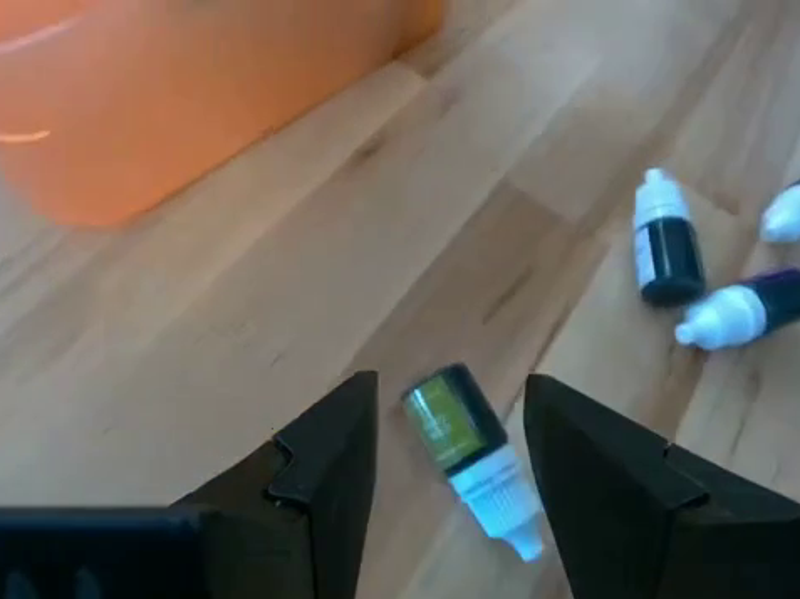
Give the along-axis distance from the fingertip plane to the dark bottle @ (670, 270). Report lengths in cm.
6.3 cm
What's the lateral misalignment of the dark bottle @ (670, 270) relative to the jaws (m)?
right by 0.069 m
